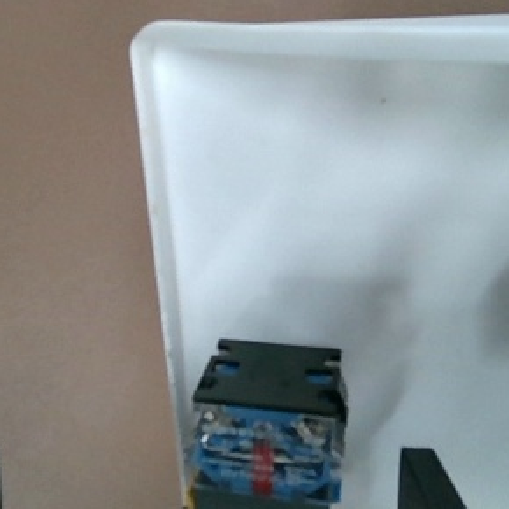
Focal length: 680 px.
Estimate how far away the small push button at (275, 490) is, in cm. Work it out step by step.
Real span ≈ 3.7 cm
Edges: (190, 485), (339, 494)
Span in the image = √((339 - 190)² + (494 - 485)²) = 149 px
Distance from the camera = focal length × real span / span in the image = 680 × 3.7 / 149 = 16.9 cm
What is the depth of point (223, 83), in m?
0.159
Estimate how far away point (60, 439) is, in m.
0.481
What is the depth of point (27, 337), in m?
0.452
